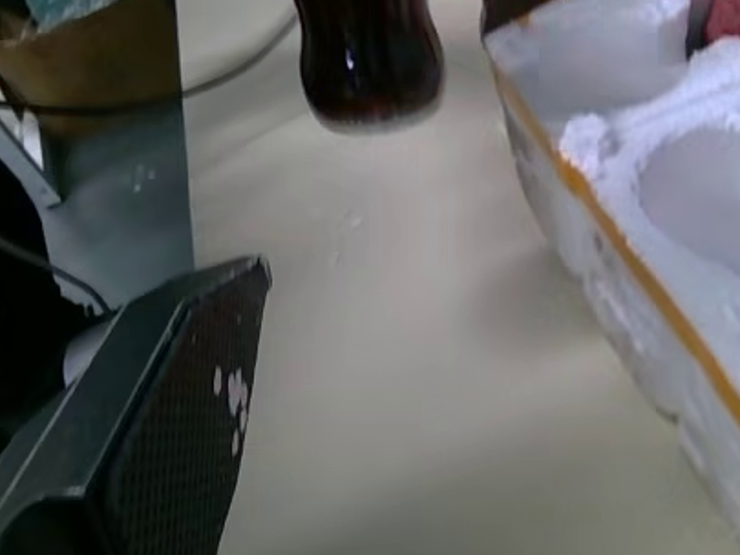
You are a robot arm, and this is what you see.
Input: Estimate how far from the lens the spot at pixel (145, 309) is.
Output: The estimated depth of the spot at pixel (145, 309) from the camera is 0.077 m.
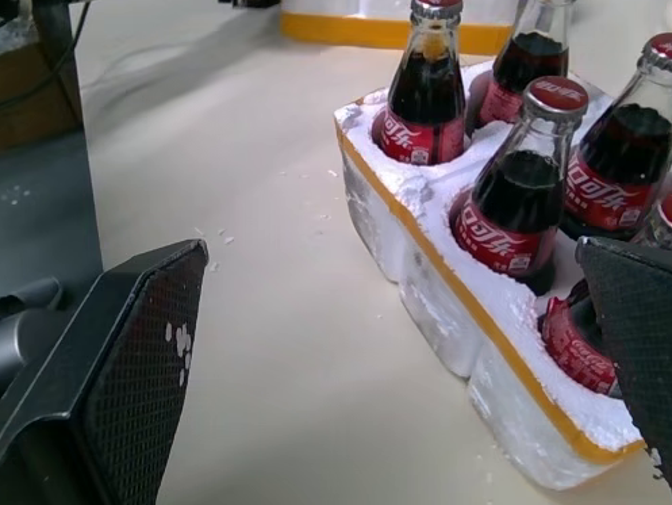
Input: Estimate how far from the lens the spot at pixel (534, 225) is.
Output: The estimated depth of the spot at pixel (534, 225) from the camera is 0.266 m.
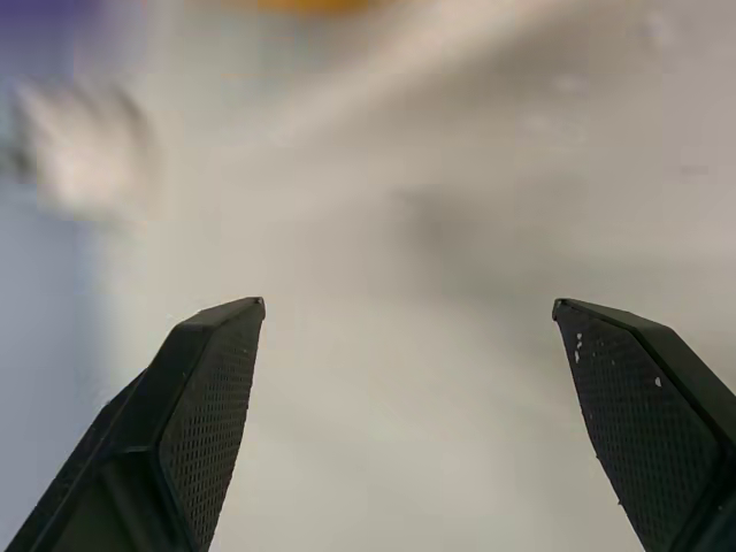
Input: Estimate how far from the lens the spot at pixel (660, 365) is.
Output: The estimated depth of the spot at pixel (660, 365) from the camera is 0.069 m.
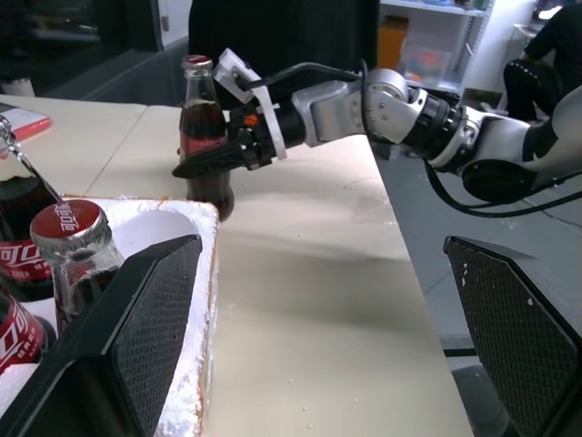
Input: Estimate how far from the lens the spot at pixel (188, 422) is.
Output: The estimated depth of the spot at pixel (188, 422) from the camera is 0.168 m.
